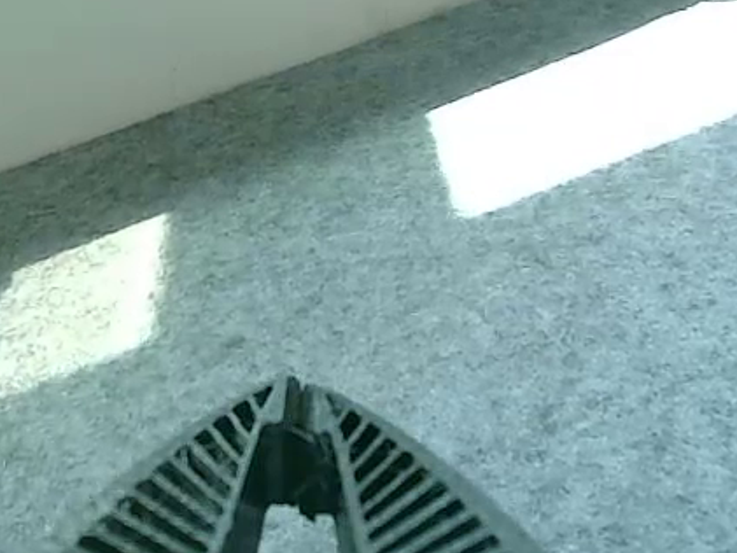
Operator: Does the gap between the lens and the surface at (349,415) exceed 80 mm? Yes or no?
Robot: yes
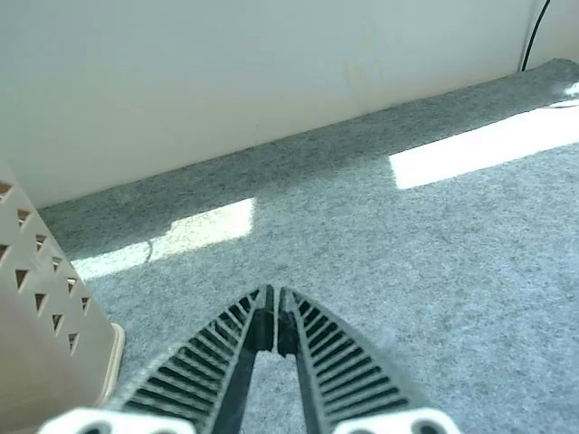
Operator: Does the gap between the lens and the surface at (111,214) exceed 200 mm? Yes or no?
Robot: yes
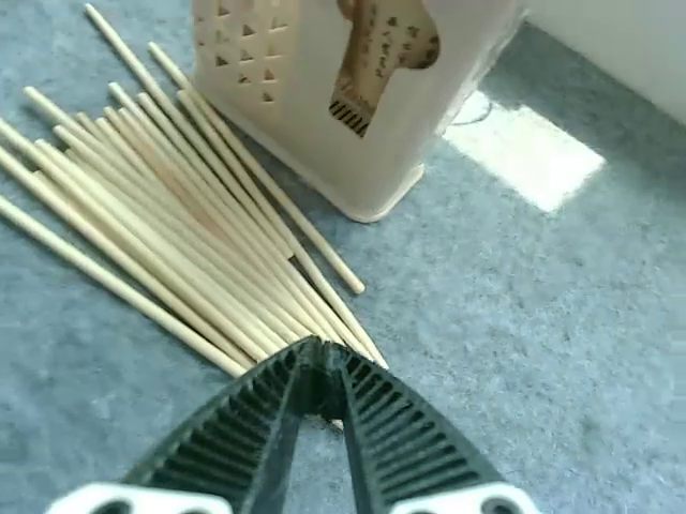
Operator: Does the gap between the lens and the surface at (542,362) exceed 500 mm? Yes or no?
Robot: no
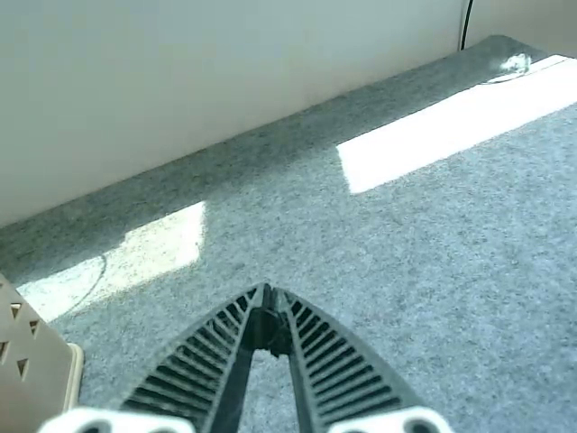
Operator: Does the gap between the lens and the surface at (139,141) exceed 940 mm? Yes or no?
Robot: no
